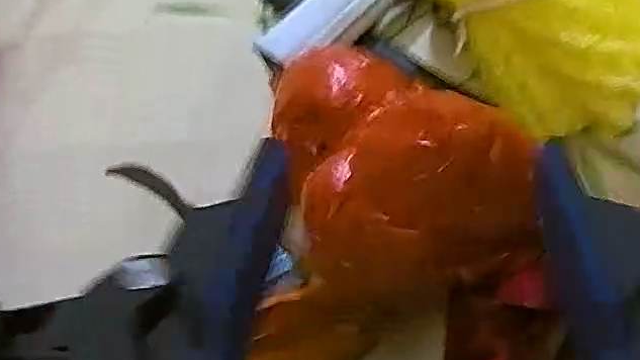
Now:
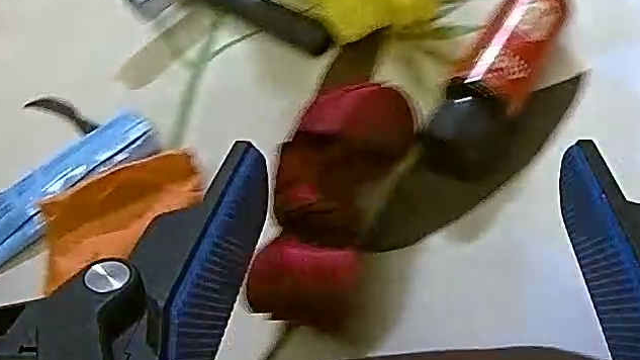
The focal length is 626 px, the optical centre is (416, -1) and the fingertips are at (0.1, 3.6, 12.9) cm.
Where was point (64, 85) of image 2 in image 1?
[158, 150]
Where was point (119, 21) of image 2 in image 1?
[226, 69]
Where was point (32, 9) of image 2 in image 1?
[114, 33]
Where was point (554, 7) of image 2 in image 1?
out of view
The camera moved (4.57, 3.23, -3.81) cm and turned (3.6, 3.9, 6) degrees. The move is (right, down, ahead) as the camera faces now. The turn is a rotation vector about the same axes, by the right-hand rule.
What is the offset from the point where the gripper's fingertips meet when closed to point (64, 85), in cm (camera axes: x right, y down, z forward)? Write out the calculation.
Match in image 1: (158, 150)
Lens distortion: noticeable, but triangulation still works here
With the camera's turn undone = (158, 150) rotated by (-3.6, -3.9, -6) degrees = (122, 228)
Disparity in y = 228 − 85 = 143 px
Pixels from centre = 228 − (-1) = 229 px
Depth = (focal length × move down − pixels from centre × move ahead) ÷ disparity = (626 × 3.23 − 229 × (-3.81)) ÷ 143 = (2021.98 − (-872.49)) ÷ 143 = 2894.47 ÷ 143 = 20.2 cm
Right of the camera ≈ -12.9 cm
Down from the camera ≈ 3.2 cm
From the fingertips = (right, down, depth) − fingertips = (-12.9, 3.2, 20.2) − (0.1, 3.6, 12.9) = (-13.0, -0.4, 7.3) cm
If I closed now, would that point be between the fingertips? no
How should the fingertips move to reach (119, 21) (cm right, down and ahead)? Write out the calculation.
Match in image 1: (226, 69)
Lens distortion: noticeable, but triangulation still works here
With the camera's turn undone = (226, 69) rotated by (-3.6, -3.9, -6) degrees = (187, 134)
Disparity in y = 134 − 21 = 113 px
Pixels from centre = 134 − (-1) = 135 px
Depth = (focal length × move down − pixels from centre × move ahead) ÷ disparity = (626 × 3.23 − 135 × (-3.81)) ÷ 113 = (2021.98 − (-514.35)) ÷ 113 = 2536.33 ÷ 113 = 22.4 cm
Right of the camera ≈ -11.5 cm
Down from the camera ≈ 0.9 cm
From the fingertips = (right, down, depth) − fingertips = (-11.5, 0.9, 22.4) − (0.1, 3.6, 12.9) = (-11.6, -2.7, 9.5) cm
If I closed now, would that point be between the fingertips? no
